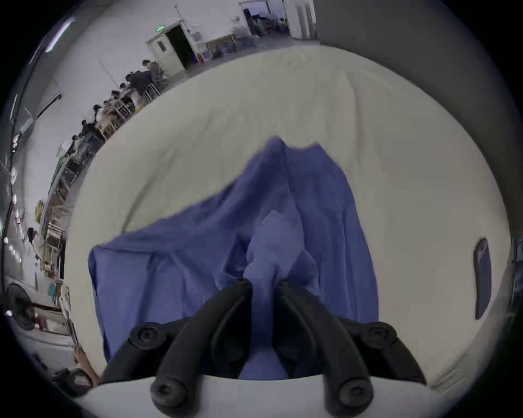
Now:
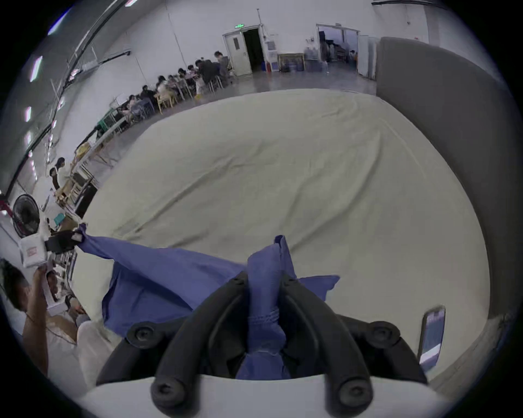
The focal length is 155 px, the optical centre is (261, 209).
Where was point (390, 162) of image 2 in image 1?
[371, 95]
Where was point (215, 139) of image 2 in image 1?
[154, 136]
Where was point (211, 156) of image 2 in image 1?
[152, 156]
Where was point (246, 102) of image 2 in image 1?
[182, 89]
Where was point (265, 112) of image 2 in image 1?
[205, 88]
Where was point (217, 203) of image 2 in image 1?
[172, 212]
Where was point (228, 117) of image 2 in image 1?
[165, 109]
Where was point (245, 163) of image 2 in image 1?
[193, 146]
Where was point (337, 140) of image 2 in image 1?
[301, 85]
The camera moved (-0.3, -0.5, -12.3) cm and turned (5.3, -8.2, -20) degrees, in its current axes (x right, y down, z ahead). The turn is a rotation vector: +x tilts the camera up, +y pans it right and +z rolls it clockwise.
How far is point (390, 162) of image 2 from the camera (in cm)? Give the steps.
In image 1: (371, 95)
Lens distortion: too large to triangulate
Estimated depth ≈ 34.9 cm
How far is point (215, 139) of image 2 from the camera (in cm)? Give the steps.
In image 1: (154, 136)
Lens distortion: too large to triangulate
Estimated depth ≈ 56.8 cm
